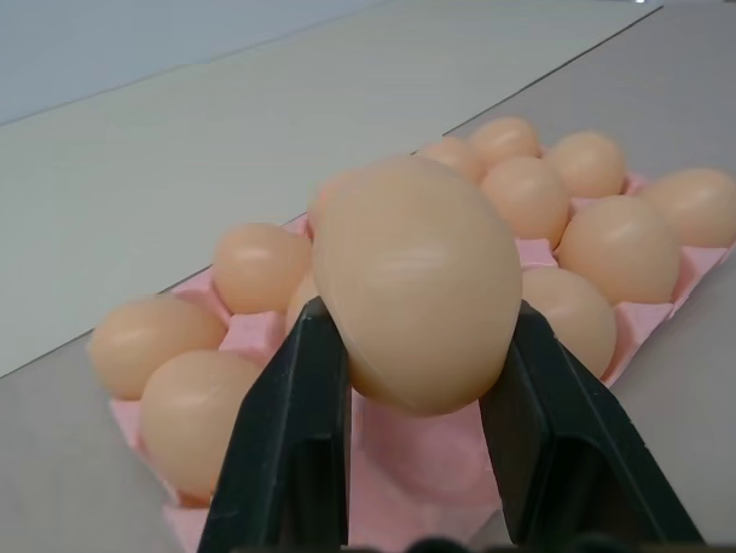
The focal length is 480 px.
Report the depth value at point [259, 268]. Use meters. Approx. 0.170 m
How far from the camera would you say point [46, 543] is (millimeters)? Approx. 138 mm
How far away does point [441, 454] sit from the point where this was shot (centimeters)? Approx. 13.1 cm
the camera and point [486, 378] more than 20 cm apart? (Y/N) N
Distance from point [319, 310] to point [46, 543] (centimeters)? Approx. 12.7 cm
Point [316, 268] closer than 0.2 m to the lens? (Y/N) Y
